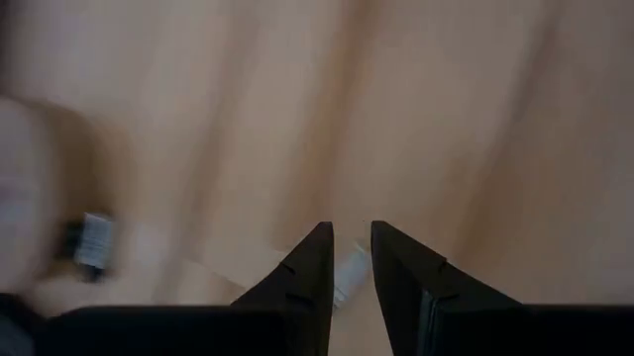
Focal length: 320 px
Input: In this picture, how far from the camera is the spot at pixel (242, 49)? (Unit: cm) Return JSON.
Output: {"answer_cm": 18.3}
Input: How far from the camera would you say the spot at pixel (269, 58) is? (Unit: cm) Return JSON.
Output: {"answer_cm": 17.6}
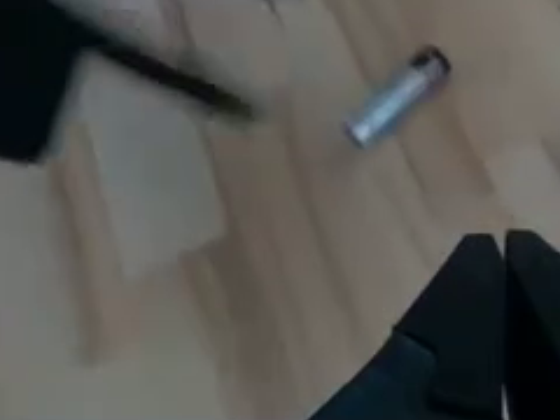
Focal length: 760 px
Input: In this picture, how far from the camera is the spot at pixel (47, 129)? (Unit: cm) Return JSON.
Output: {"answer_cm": 20.9}
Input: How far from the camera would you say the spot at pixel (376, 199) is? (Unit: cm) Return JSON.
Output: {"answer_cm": 28.1}
